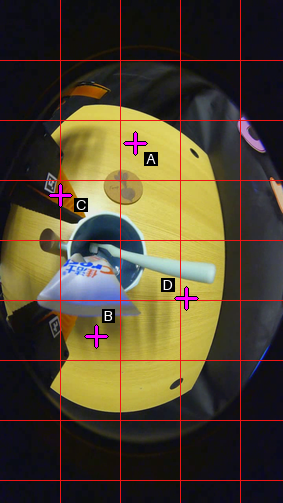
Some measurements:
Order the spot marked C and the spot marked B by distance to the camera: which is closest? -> the spot marked C
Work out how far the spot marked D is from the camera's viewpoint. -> 0.243 m
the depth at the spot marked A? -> 0.251 m
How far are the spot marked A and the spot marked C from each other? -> 0.309 m
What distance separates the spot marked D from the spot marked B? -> 0.217 m
